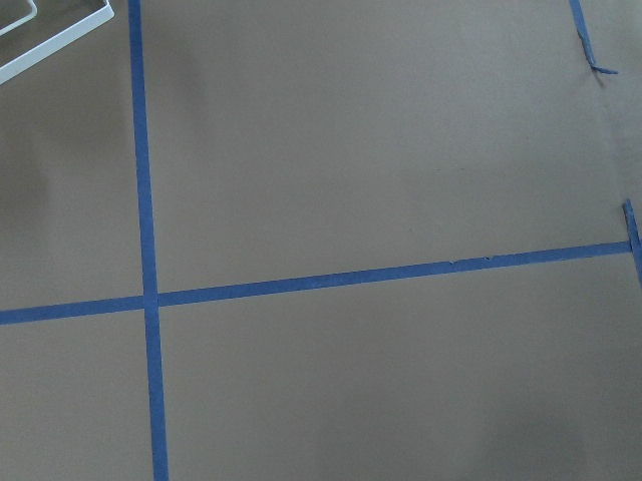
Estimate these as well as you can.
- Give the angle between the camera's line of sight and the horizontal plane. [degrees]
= 77
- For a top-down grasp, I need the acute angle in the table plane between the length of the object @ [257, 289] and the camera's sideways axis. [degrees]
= 7
